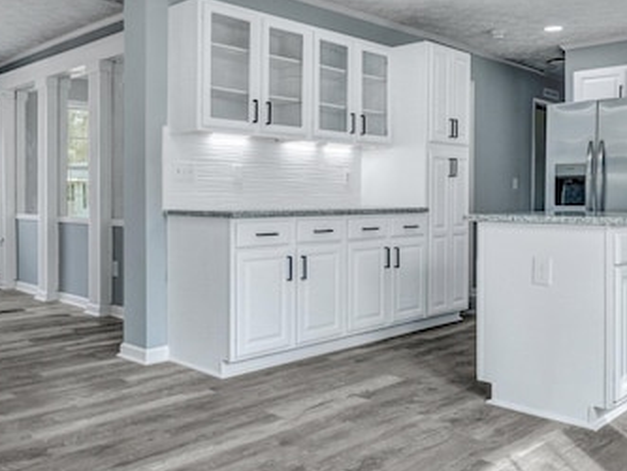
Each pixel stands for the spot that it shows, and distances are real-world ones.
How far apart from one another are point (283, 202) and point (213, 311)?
1.37 metres

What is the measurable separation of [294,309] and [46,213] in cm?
339

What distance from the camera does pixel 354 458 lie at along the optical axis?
2742mm

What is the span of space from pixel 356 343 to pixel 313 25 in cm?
235

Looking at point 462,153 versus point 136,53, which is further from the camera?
point 462,153

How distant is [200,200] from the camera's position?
4512 mm

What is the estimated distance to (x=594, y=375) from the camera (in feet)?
10.4

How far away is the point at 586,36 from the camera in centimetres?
626

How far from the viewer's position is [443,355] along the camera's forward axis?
449 centimetres

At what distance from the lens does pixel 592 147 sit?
522cm

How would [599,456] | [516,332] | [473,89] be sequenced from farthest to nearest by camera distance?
[473,89]
[516,332]
[599,456]

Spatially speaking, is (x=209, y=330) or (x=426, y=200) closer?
(x=209, y=330)

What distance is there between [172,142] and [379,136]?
1.79 meters

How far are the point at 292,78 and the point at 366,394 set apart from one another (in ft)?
7.28

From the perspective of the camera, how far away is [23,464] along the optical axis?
261 cm

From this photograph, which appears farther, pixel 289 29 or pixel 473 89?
pixel 473 89

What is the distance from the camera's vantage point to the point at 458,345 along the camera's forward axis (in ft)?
15.7

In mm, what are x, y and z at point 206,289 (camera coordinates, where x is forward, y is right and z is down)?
(3988, -625, 308)

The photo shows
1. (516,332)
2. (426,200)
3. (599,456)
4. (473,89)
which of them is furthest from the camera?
(473,89)

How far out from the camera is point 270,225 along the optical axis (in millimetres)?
4014

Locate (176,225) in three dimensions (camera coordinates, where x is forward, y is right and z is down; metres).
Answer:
(4.19, -0.85, -0.07)

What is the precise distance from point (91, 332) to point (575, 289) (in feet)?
11.3

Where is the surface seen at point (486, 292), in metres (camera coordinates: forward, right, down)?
(3.50, 0.85, 0.28)
